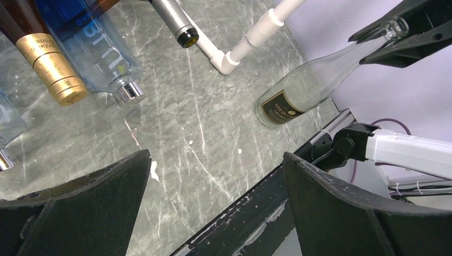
**Question:** If you counted objects on each side of the photo's vertical midline, which side's count, left or right, would leave out the blue bottle @ <101, 58>?
A) left B) right
**Answer:** B

**Question:** Of two statements, 'the blue bottle @ <101, 58> is left of the centre' and 'the blue bottle @ <101, 58> is right of the centre', which is true, the second or the first?
A) the second B) the first
**Answer:** B

**Question:** In the camera image, which way should you not move to go from the silver cap @ <129, 93> toward the gold cap @ <38, 48>, right or left?
A) left B) right
**Answer:** B

**Question:** Taking min over x of the image's centre point and the silver cap @ <129, 93>, which would be picked, the object or the centre?
A) the centre B) the object
**Answer:** B

